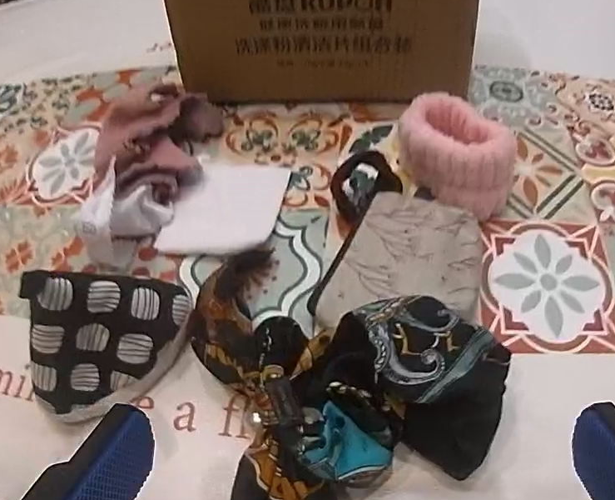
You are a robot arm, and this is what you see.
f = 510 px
d(point 95,415, point 543,10) (mm): 592
far object point 374,25 vs point 180,395: point 374,25
distance from camera to point 95,415 (mm): 255
how much farther point 543,10 is than point 542,253 (mm): 211
point 580,185 depth from viewpoint (mm): 330
depth of point 367,460 (mm): 210
point 374,25–point 180,395 distance (mm): 277
